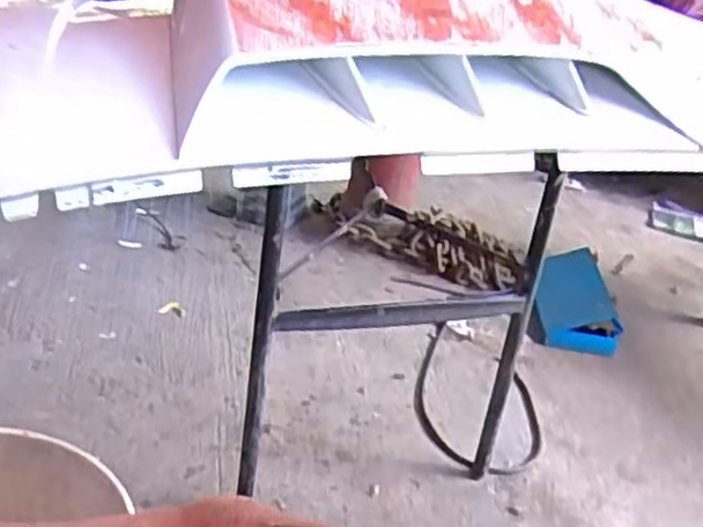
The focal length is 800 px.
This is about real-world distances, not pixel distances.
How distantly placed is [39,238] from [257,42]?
3.714 ft

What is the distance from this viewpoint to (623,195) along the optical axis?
2.496 m

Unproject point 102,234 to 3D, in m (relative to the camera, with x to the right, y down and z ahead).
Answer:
(-0.568, -0.067, 1.776)

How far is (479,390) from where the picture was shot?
4.876 feet

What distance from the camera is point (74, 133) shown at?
729mm

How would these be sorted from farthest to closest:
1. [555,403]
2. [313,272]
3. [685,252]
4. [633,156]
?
[685,252] > [313,272] > [555,403] > [633,156]

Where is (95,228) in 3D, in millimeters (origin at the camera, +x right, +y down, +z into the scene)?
(-587, -81, 1784)

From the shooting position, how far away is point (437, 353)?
5.412 feet

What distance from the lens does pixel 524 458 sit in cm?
134.4

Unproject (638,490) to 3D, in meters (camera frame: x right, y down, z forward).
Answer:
(0.446, 0.355, 1.301)

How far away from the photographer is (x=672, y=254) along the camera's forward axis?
2213mm

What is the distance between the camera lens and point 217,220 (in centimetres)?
192.5

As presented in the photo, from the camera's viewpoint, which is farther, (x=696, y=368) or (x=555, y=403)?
(x=696, y=368)

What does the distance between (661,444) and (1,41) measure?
1.248 meters

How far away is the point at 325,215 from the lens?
193.0 cm

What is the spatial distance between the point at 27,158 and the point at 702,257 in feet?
6.343

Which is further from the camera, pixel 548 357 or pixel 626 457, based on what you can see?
pixel 548 357

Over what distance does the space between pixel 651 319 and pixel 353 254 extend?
689 mm

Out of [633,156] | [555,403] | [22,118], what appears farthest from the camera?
[555,403]

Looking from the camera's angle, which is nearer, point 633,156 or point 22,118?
point 22,118

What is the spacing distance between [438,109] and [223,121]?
1.018ft

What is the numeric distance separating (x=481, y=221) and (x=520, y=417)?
71.8 cm

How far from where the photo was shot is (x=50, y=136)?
2.363 ft
